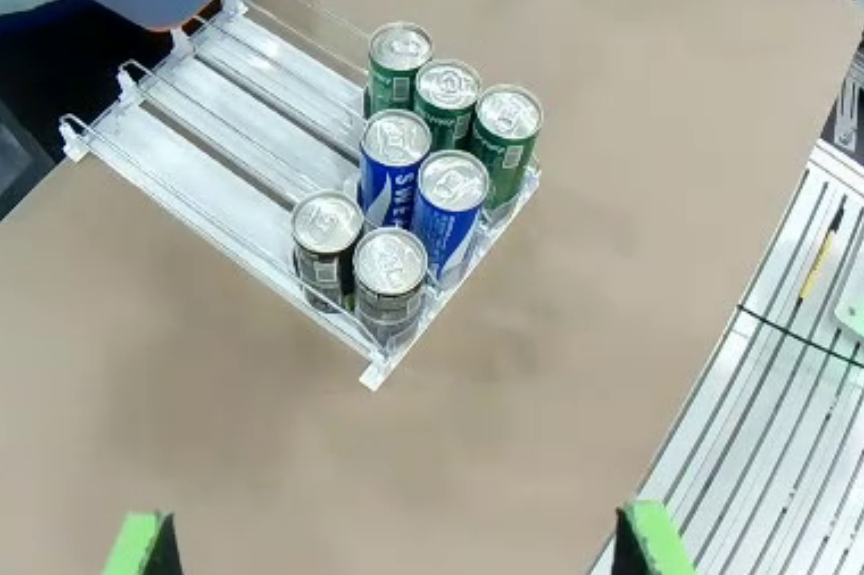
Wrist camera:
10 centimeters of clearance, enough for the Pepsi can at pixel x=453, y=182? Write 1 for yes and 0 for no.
1
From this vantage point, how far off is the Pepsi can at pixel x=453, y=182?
58.4 centimeters
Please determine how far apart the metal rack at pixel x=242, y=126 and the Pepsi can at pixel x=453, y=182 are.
26.8 centimeters
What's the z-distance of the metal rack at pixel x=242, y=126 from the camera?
76.0 centimeters
